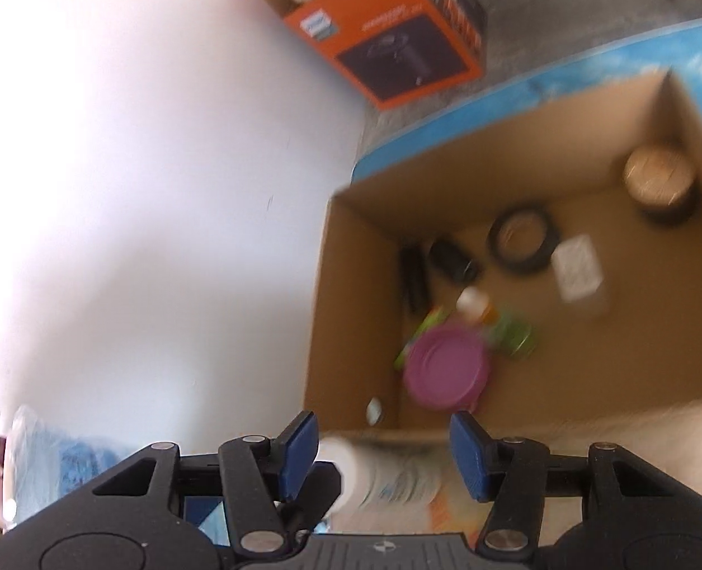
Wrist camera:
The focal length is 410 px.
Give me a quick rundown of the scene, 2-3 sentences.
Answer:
An open cardboard box sits next to a white wall, with a few small items inside, including a round pink item, a black ring and some dark objects. An orange product box is behind it, and a blue patterned surface shows along the box's far side. The image is somewhat blurry, and the gripper's two blue-tipped fingers are at the bottom.
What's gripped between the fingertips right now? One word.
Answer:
Nothing
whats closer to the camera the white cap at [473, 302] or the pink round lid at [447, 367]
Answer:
white cap
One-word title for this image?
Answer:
Box
